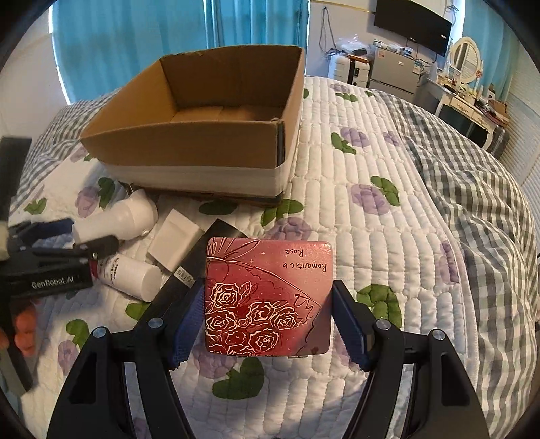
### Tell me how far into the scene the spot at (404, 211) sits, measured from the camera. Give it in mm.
182mm

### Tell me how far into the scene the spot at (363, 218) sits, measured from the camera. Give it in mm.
183mm

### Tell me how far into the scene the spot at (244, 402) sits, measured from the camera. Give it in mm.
116mm

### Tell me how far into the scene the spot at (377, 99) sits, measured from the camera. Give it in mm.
324mm

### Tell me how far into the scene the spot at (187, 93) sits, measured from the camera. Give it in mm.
269mm

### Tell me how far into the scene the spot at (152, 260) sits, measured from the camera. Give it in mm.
190mm

